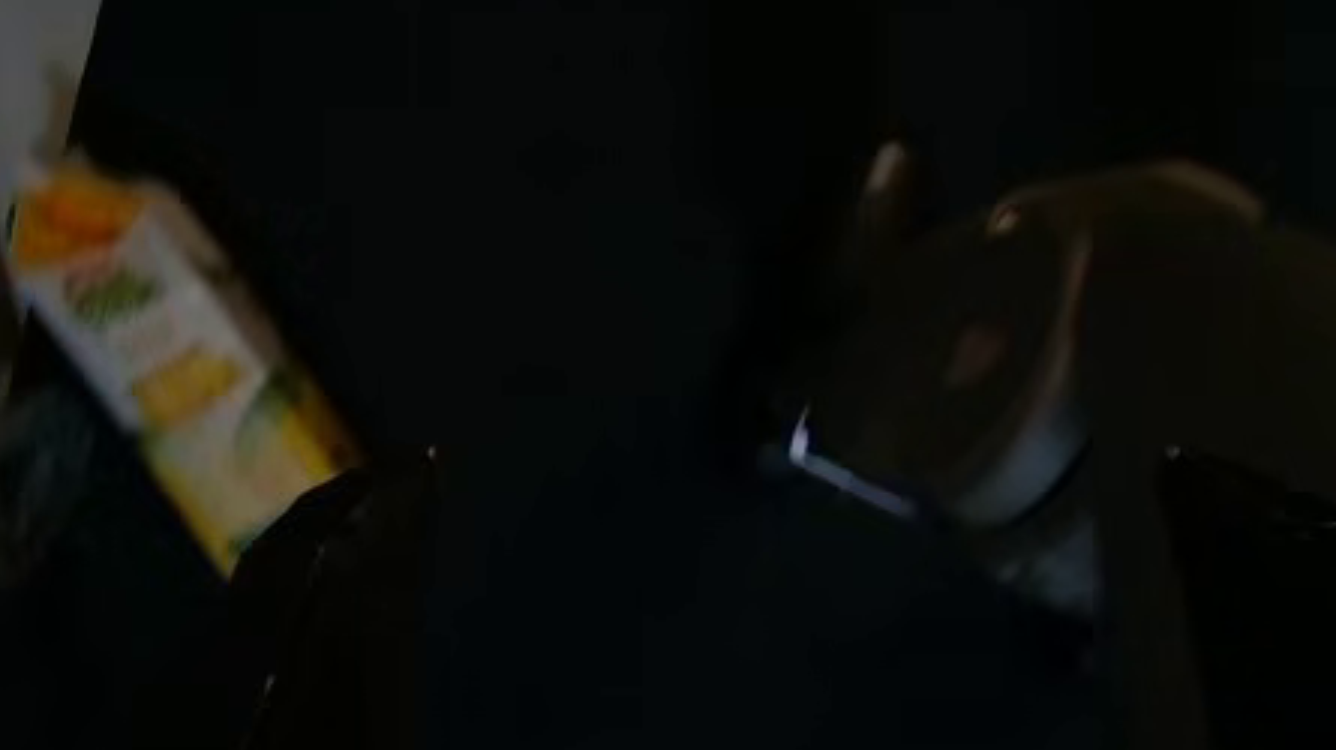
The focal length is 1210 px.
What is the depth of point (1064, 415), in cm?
26.2
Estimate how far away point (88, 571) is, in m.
0.538
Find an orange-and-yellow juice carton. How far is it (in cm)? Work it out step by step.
Location: (169, 367)
Edge pixels: (101, 396), (244, 297)
Size in pixels = √((244 - 101)² + (396 - 297)²) = 174 px
Physical size ≈ 7.5 cm
Distance from the camera = focal length × physical size / size in pixels = 1210 × 7.5 / 174 = 52.2 cm
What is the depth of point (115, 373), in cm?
50.4
